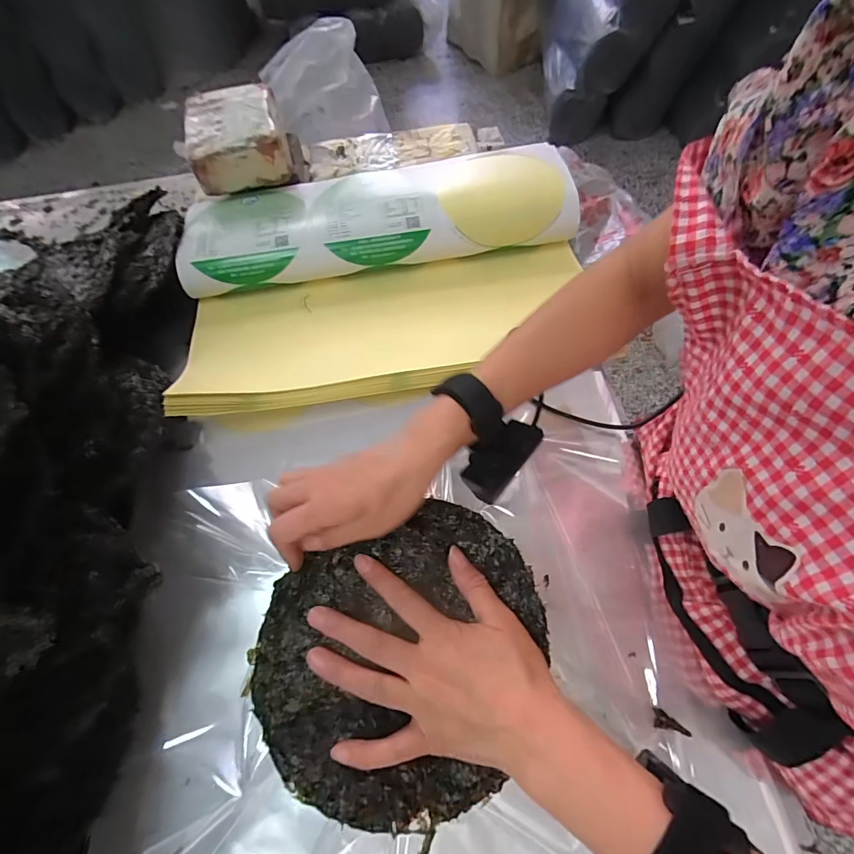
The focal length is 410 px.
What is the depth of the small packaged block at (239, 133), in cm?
53.7
